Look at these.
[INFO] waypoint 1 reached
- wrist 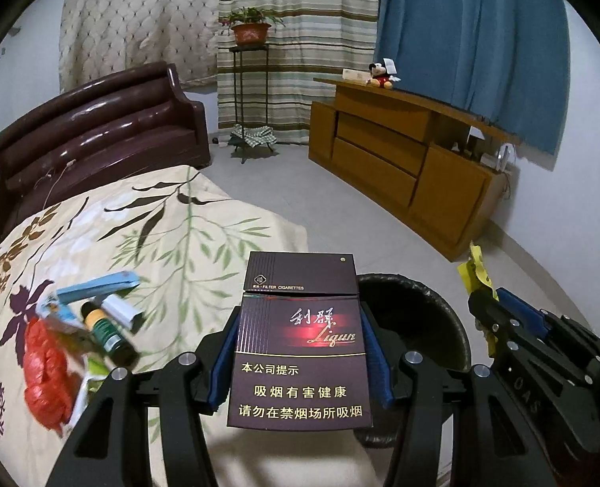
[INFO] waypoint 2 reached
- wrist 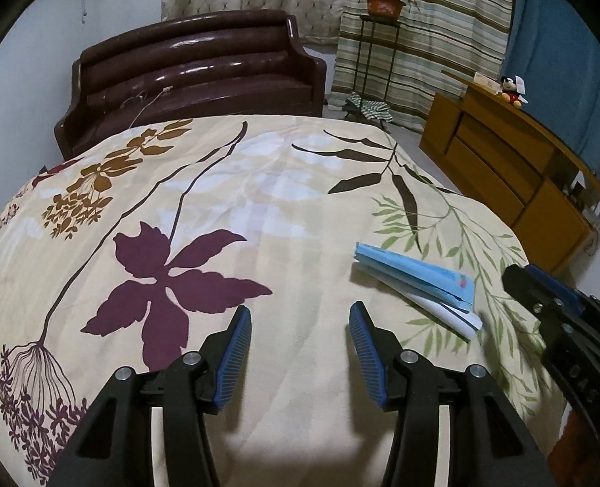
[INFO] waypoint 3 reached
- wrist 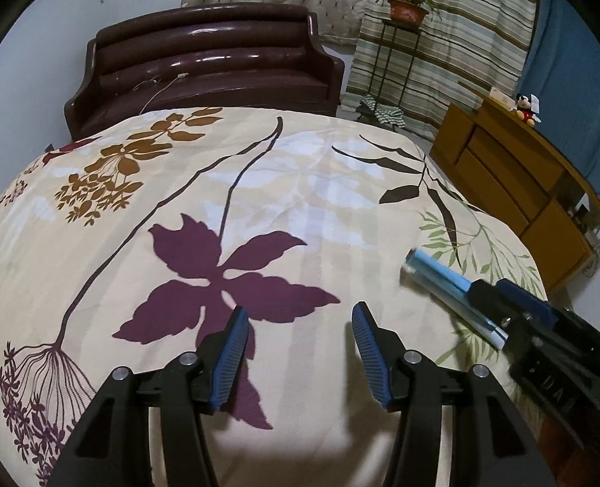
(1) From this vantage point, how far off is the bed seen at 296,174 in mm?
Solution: 212 millimeters
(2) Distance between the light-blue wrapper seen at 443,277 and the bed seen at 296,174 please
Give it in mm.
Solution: 147 millimeters
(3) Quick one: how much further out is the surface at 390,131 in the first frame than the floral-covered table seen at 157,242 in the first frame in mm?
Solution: 887 millimeters
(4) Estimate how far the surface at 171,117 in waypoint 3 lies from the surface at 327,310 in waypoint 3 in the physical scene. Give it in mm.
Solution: 384 millimeters
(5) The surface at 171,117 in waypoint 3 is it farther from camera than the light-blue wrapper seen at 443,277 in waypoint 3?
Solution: yes
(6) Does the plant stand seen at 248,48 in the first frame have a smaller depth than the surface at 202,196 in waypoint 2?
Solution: no
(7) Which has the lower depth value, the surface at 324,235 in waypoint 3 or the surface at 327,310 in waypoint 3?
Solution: the surface at 327,310 in waypoint 3
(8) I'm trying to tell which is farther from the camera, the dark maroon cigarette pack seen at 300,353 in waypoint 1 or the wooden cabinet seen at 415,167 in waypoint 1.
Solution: the wooden cabinet
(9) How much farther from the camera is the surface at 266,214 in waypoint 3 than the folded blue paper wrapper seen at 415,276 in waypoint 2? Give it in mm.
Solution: 43 millimeters
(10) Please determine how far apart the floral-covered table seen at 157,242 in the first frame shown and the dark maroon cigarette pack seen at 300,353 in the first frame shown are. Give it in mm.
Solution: 213 millimeters
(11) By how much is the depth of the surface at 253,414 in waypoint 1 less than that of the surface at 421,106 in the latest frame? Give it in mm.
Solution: 1558 millimeters
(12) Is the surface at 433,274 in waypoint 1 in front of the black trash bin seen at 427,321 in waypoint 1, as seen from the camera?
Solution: no
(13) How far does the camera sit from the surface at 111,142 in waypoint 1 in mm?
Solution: 1361 millimeters
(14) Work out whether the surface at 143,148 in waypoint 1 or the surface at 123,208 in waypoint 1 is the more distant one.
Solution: the surface at 143,148 in waypoint 1
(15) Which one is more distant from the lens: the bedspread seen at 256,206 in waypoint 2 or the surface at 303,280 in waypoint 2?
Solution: the bedspread seen at 256,206 in waypoint 2
